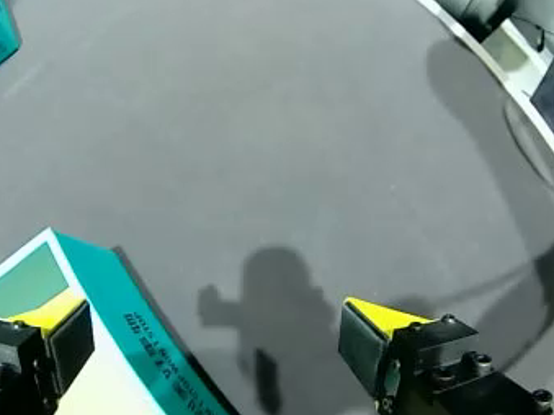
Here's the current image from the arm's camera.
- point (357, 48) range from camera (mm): 451
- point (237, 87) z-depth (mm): 421
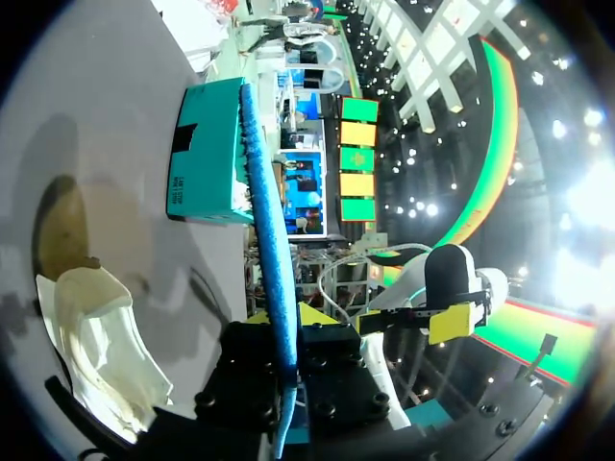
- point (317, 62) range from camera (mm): 4687
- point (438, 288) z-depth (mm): 203
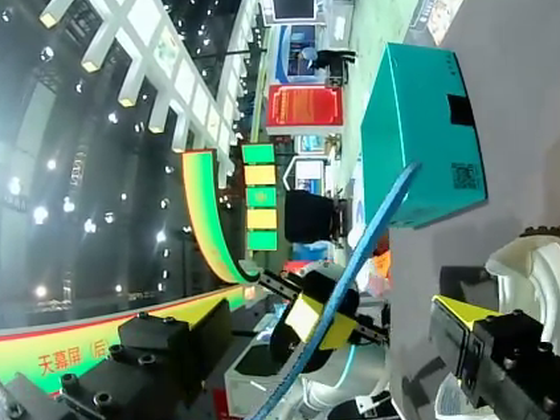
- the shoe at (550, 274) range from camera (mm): 138
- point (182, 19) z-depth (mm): 6556
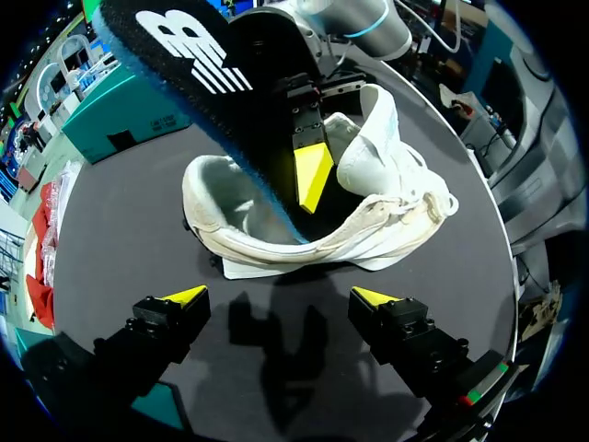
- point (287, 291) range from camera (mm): 188
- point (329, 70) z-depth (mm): 403
